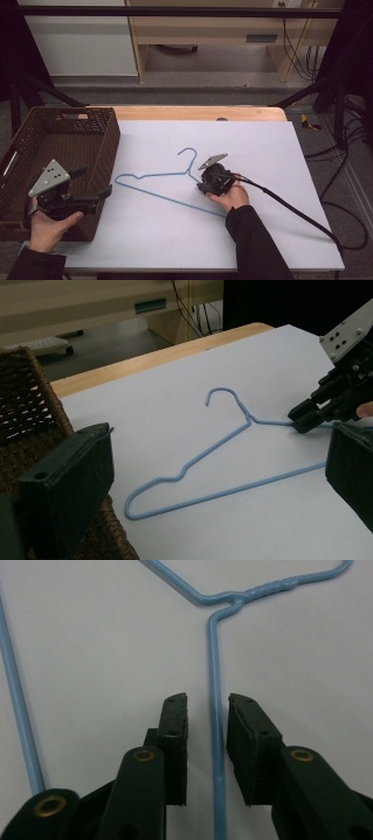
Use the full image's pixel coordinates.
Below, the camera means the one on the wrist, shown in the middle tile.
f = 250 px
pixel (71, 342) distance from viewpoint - 195.3 cm
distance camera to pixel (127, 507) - 27.1 cm
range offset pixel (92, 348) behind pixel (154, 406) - 147.2 cm
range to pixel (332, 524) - 25.7 cm
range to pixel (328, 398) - 34.5 cm
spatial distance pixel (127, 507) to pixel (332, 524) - 21.6 cm
